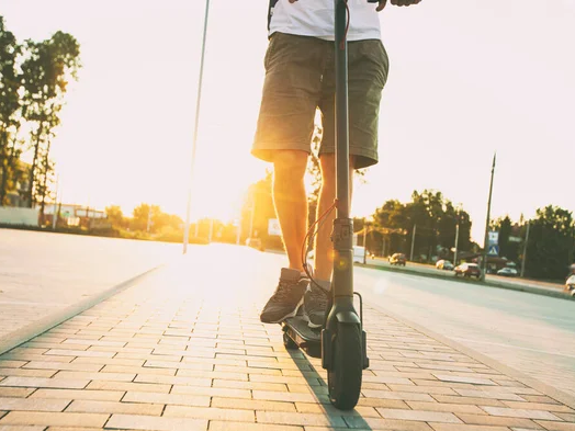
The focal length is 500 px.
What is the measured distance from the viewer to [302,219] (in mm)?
2803

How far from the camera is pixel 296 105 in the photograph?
260 centimetres

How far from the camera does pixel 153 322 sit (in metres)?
3.41

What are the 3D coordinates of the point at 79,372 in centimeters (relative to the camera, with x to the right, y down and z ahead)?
(-87, 66, 207)

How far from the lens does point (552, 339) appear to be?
19.0ft

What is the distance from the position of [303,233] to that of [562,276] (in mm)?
82432

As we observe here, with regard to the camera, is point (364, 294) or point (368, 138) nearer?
point (368, 138)

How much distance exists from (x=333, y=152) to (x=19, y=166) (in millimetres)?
47482

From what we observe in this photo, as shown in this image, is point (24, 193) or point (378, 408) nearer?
point (378, 408)

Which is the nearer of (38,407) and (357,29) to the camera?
(38,407)

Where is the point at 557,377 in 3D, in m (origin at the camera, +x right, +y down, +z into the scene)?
(1.78, 1.07, 3.31)

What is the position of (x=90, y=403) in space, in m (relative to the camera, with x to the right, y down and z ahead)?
(-0.68, 0.65, 1.72)

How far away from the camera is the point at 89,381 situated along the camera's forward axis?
1.97 m

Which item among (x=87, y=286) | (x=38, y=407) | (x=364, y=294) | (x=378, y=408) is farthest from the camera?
(x=364, y=294)

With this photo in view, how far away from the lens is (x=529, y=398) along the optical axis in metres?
2.30

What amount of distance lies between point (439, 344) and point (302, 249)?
62.3 inches

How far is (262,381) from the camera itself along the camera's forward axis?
2.18 meters

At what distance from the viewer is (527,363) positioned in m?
3.74

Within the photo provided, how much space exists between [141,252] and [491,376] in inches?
606

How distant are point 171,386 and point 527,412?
4.77 ft

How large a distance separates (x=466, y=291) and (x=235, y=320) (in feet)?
43.8

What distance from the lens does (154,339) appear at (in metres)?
2.86

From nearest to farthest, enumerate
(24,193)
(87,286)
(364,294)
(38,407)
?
(38,407) → (87,286) → (364,294) → (24,193)
